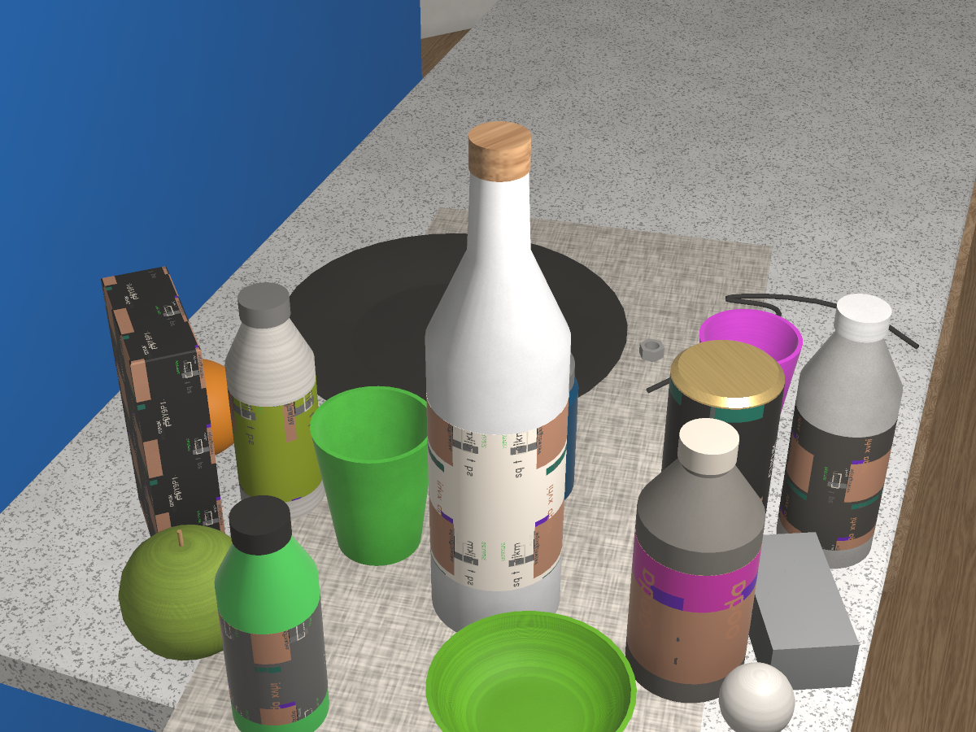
How far from the camera would you say the bottle located at [694, 568] is? (in centimeters)
roughly 76.0cm
How far from the camera would you say the point at [355, 2] is? (in centimeters)
roughly 180.0cm
How far from the camera would you say the cup located at [376, 488] is? (in centimeters)
roughly 85.9cm
